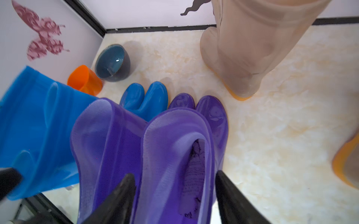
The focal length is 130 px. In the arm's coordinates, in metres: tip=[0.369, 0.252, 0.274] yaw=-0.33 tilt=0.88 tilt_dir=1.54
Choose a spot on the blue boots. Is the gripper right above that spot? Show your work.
Blue boots: pixel (145, 102)
Going straight down, the gripper lands at: (209, 166)
Offset right in the picture ≈ -0.157 m
Offset up in the picture ≈ 0.155 m
Picture right, in the arm's axes = (cos(yaw), sin(yaw)) = (cos(-0.33), sin(-0.33)) = (0.946, -0.324)
Picture up, in the arm's axes = (-sin(yaw), cos(yaw)) = (0.324, 0.946)
Move = offset right * picture right + offset up * picture up = -0.157 * (0.946, -0.324) + 0.155 * (0.324, 0.946) = (-0.098, 0.197) m
Target = tip + move = (0.369, 0.252) + (-0.098, 0.197) = (0.271, 0.449) m
Length of the move = sqrt((-0.098)^2 + 0.197^2) = 0.220 m
Lined up (within 0.02 m)? 0.220 >= 0.02, so no
